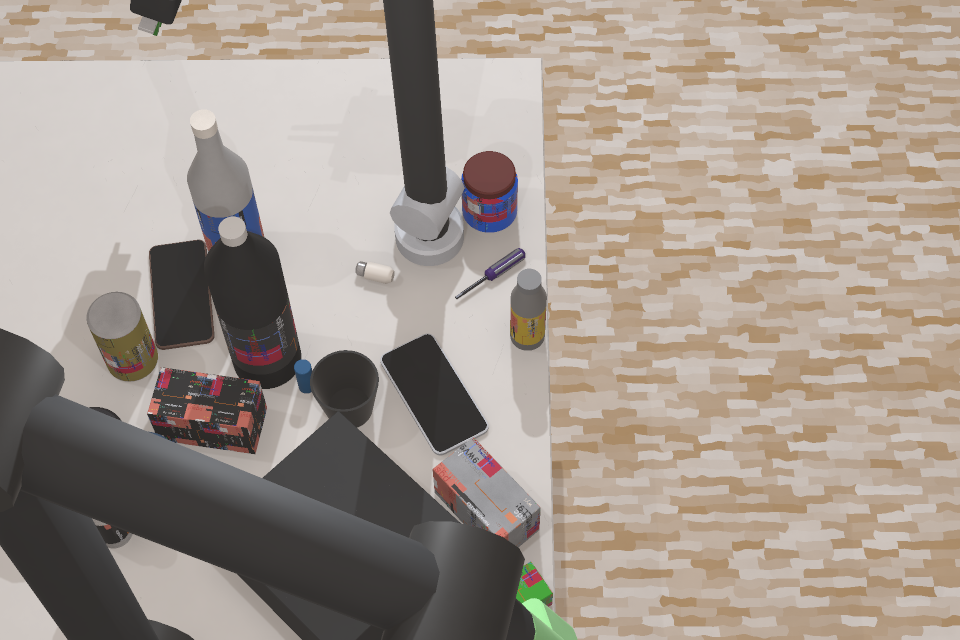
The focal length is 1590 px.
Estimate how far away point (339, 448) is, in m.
1.88
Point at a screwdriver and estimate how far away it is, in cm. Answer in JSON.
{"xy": [498, 268], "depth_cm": 208.8}
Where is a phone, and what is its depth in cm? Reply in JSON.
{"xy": [180, 295], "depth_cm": 208.2}
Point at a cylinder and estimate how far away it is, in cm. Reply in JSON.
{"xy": [303, 375], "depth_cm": 197.5}
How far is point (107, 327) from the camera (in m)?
1.93
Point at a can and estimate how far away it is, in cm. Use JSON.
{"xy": [122, 336], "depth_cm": 192.8}
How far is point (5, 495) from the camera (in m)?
1.12
